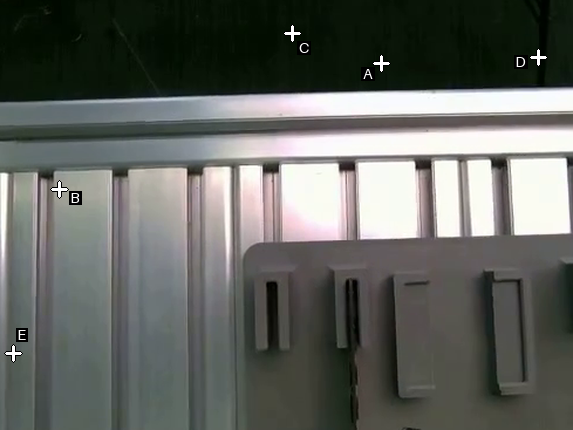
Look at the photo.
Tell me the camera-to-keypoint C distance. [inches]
43.5
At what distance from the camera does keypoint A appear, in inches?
42.7
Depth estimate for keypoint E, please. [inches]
9.4
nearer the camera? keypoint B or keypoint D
keypoint B
